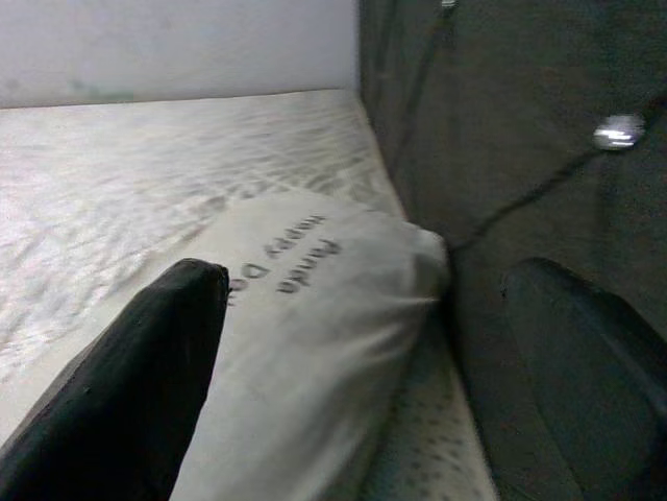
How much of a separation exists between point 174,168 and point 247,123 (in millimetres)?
257

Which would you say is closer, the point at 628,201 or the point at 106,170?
the point at 628,201

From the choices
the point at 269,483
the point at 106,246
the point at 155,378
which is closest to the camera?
the point at 155,378

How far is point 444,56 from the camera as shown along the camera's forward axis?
0.460 m

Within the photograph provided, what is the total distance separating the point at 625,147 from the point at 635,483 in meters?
0.193

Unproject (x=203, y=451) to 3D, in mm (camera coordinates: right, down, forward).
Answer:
(-84, 132, 276)

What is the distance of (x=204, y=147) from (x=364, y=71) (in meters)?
0.444

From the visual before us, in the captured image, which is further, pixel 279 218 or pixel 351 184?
pixel 351 184

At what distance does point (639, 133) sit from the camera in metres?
0.199

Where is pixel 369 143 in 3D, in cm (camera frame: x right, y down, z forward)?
(8.0, -23.5, 97.8)

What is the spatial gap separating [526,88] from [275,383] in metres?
0.276

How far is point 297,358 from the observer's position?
13.27 inches

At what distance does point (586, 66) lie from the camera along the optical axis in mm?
234

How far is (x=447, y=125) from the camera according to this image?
0.468m

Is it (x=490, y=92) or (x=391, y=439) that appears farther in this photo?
(x=391, y=439)

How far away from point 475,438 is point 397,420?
7.8 centimetres

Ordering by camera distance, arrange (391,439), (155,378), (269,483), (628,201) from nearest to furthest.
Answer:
(155,378), (628,201), (269,483), (391,439)

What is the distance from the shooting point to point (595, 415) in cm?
7.1

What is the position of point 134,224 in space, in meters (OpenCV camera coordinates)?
(-0.358, -0.039, 0.767)

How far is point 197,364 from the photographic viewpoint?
0.270 ft

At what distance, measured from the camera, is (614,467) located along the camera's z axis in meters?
0.067

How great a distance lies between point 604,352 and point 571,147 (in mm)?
218

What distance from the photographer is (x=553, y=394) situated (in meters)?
0.084
